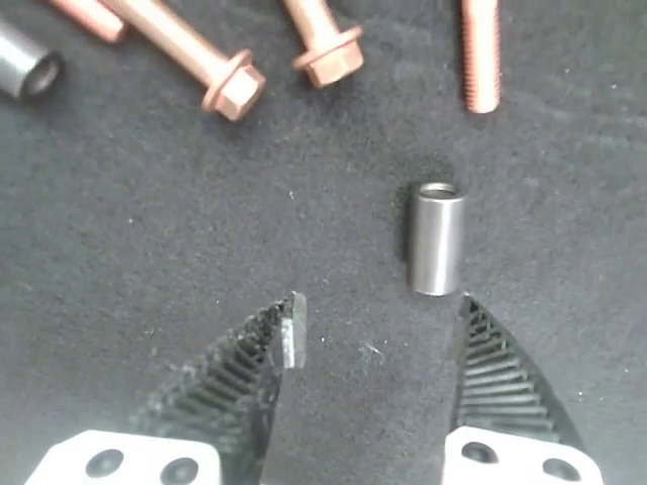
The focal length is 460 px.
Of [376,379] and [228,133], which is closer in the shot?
[228,133]

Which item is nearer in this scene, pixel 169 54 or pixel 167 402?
pixel 167 402

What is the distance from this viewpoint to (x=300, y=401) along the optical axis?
0.660 feet

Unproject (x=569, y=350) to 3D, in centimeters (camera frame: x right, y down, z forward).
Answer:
(9.7, 4.5, 17.9)

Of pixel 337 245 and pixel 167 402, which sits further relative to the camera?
pixel 337 245

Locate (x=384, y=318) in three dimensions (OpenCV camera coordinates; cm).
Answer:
(2.6, 3.3, 17.8)

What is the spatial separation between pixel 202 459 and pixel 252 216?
9.8 centimetres

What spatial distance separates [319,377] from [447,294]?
0.213 ft

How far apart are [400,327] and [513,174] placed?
2.78 inches

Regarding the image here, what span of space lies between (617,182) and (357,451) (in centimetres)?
15.4

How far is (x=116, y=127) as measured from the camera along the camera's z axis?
0.495ft

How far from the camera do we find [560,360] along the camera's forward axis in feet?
0.59

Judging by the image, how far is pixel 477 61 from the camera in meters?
0.13

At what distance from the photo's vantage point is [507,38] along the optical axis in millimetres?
132

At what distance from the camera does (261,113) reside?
0.480 ft

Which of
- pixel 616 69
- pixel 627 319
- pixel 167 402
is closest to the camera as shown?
pixel 167 402

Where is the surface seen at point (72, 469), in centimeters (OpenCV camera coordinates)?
(-3.8, 3.7, 7.2)

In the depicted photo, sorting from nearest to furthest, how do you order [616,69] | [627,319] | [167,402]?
[167,402] → [616,69] → [627,319]

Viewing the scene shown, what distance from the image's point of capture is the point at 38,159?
15.8cm

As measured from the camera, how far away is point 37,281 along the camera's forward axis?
0.18 metres

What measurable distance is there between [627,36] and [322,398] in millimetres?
168

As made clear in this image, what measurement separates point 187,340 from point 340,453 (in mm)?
89

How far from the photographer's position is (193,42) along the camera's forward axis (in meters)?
0.13
